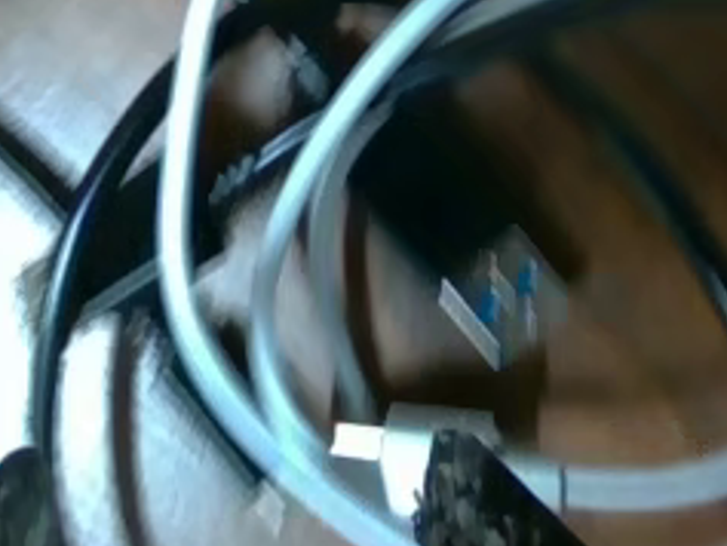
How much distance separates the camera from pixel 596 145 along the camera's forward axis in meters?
0.12

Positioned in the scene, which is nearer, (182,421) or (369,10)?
(369,10)

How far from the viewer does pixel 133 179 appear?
13.0 cm

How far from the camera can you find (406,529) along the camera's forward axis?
0.447 ft

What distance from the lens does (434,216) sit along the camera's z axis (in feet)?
0.42

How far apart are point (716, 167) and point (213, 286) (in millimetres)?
64

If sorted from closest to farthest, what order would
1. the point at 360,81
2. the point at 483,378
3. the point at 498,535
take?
the point at 498,535, the point at 360,81, the point at 483,378

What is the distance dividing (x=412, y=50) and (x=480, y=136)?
16 millimetres

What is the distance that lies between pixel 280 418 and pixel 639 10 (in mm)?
66

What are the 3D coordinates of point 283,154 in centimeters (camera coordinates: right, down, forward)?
(-1.0, -1.5, 12.5)

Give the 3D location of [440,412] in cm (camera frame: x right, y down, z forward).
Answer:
(0.9, 1.8, 13.6)

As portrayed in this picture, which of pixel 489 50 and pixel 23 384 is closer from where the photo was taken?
pixel 489 50

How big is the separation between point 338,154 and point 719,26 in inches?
1.82

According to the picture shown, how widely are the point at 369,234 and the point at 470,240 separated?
1.3 cm

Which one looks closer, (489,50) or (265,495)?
(489,50)

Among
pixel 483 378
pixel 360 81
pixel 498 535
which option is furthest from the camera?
pixel 483 378

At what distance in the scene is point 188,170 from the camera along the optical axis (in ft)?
0.40

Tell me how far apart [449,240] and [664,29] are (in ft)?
0.12

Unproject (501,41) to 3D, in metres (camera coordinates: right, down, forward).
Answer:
(0.016, -0.027, 0.117)

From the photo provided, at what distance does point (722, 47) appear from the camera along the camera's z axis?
0.12 metres

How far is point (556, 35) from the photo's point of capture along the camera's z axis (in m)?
0.12

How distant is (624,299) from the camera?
13.2cm

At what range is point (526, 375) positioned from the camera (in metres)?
0.14
